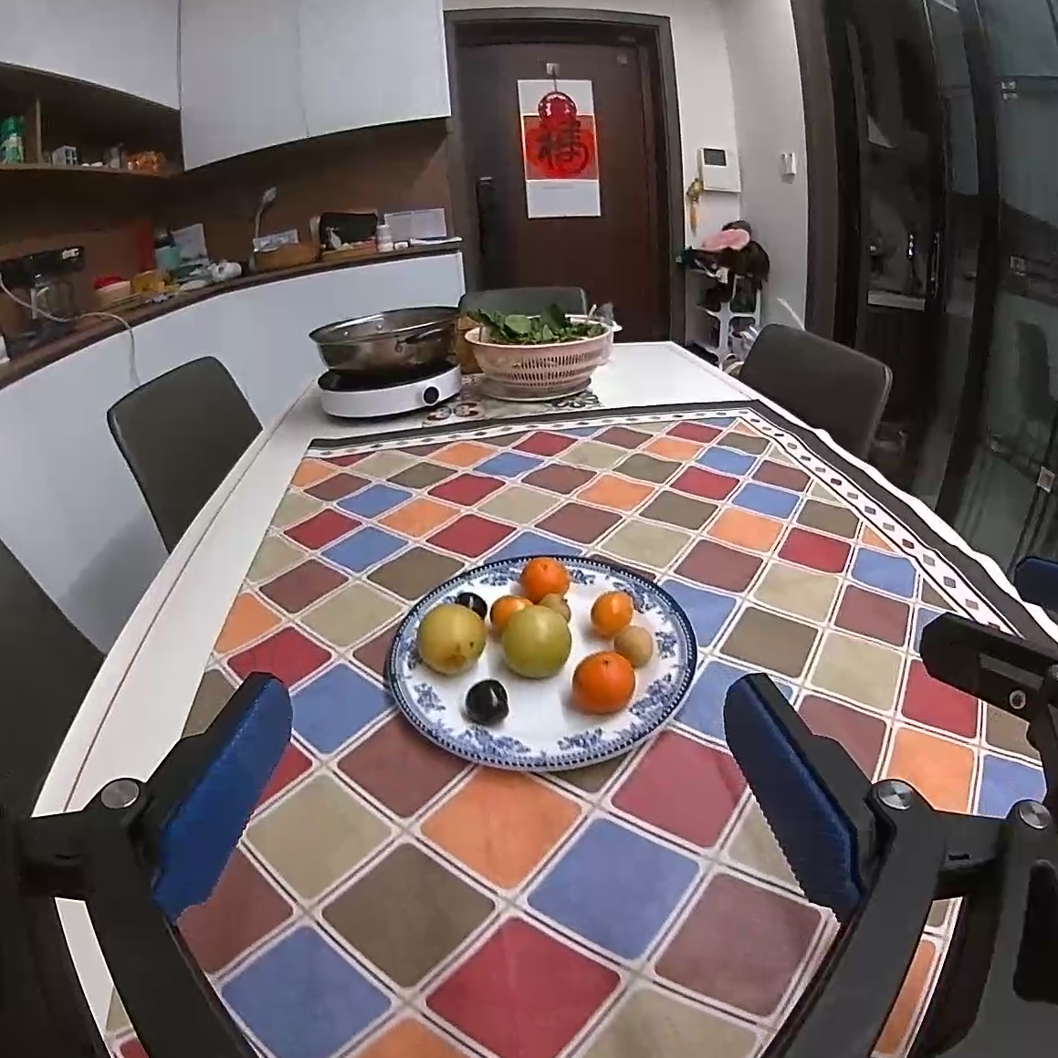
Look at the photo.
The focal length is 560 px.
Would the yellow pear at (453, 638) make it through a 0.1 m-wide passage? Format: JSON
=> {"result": true}
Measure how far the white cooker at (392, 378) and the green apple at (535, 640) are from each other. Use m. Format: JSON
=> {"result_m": 0.620}
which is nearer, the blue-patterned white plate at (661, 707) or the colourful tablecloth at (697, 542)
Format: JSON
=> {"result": "blue-patterned white plate"}
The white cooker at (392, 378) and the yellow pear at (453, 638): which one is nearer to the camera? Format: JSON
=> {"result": "yellow pear"}
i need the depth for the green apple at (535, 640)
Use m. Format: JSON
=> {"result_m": 0.363}
